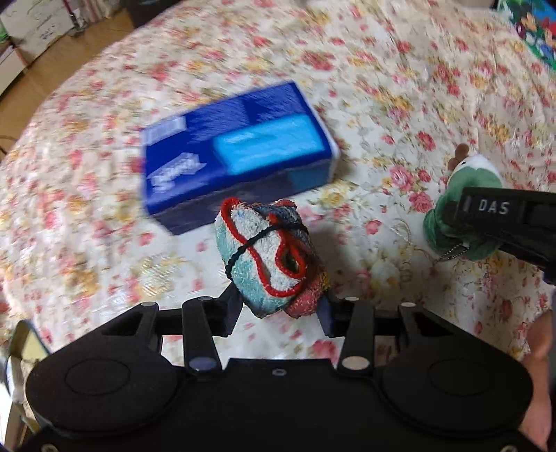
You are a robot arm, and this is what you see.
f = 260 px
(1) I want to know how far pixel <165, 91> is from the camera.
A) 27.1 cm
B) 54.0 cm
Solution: A
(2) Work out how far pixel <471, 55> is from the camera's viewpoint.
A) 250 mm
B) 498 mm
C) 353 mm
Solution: A
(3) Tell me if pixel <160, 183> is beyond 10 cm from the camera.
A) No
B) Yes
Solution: B
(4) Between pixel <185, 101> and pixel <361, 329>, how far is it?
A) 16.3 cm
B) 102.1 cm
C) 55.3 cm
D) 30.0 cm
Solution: D
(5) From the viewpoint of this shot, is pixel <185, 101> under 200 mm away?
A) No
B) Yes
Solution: A
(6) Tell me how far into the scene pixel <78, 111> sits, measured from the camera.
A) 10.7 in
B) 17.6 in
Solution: A
